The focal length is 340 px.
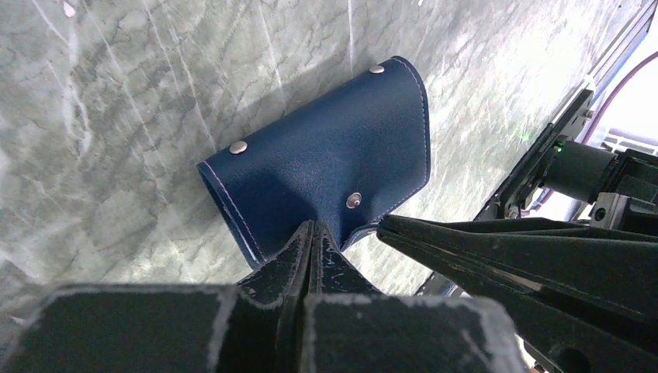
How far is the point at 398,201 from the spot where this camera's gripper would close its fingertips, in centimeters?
5.2

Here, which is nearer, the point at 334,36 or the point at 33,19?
the point at 33,19

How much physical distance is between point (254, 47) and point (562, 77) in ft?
1.197

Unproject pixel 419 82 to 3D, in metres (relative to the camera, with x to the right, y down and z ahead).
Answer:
(0.042, -0.049, 0.155)

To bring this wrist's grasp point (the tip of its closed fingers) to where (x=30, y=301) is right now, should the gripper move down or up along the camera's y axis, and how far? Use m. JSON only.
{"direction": "down", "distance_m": 0.020}

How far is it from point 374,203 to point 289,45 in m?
0.082

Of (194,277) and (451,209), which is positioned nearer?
(194,277)

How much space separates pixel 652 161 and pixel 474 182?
0.632ft

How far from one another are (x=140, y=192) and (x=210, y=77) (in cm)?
4.8

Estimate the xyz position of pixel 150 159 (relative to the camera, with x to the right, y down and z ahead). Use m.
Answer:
(-0.062, -0.010, 0.117)

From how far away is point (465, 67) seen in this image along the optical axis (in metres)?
0.221

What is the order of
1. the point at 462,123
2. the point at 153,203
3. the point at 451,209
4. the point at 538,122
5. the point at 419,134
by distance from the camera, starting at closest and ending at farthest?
the point at 153,203 → the point at 419,134 → the point at 462,123 → the point at 451,209 → the point at 538,122

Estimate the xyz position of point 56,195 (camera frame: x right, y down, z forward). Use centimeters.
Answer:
(-8.4, 0.2, 10.3)

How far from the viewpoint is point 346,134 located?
14.3cm

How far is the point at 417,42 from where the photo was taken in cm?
18.0

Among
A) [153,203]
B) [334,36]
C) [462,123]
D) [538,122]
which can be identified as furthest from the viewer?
[538,122]

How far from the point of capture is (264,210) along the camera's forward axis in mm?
133

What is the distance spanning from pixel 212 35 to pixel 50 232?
0.271 feet

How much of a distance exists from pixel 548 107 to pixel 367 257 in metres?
0.282

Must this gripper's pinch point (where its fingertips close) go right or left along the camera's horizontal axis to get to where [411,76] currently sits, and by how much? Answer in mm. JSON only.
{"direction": "right", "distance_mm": 44}

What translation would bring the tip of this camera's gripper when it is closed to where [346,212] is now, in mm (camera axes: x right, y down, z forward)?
(15, -6, 10)

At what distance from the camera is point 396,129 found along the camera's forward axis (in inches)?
6.18

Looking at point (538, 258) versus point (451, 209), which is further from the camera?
point (451, 209)

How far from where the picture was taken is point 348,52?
0.153 meters

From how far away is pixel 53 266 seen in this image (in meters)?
0.111

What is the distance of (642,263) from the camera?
8.5 centimetres

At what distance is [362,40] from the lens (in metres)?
0.155
